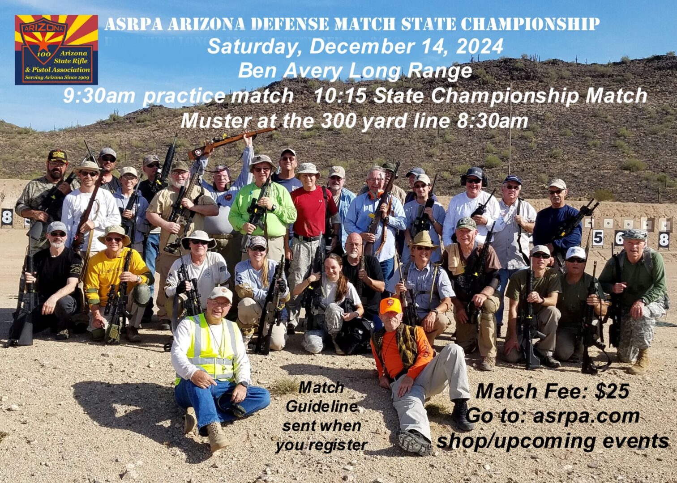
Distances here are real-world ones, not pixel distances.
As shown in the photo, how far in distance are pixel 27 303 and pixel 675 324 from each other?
407 inches

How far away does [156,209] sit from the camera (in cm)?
896

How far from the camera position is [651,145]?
34562 millimetres

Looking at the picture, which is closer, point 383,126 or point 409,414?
point 409,414

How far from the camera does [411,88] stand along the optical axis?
47.8 meters

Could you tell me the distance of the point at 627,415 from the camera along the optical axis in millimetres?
6820

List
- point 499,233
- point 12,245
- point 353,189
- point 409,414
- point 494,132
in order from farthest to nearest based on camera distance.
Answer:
point 494,132 → point 353,189 → point 12,245 → point 499,233 → point 409,414

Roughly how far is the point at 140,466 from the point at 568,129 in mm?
36645

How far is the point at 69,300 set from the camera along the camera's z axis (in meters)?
8.38

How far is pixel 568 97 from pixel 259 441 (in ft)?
138

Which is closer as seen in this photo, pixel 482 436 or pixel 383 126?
pixel 482 436

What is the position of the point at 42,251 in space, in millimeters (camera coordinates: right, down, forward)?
(-4001, 136, 8539)

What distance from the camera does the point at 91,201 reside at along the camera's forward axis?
860cm

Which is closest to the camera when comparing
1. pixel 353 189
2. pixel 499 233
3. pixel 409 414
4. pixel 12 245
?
pixel 409 414

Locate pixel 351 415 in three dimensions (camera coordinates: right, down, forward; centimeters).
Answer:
(14, 182, 660)

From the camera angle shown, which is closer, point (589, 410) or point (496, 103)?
point (589, 410)

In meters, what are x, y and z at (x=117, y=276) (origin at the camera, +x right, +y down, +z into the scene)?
(-2.96, 0.47, 8.45)

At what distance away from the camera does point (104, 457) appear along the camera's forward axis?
5.70 metres

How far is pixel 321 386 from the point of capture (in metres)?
7.11

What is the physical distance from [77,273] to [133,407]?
8.36 feet

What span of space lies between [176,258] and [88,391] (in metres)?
2.61

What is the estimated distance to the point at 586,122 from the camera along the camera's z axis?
3872cm

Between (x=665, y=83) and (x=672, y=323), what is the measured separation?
125ft
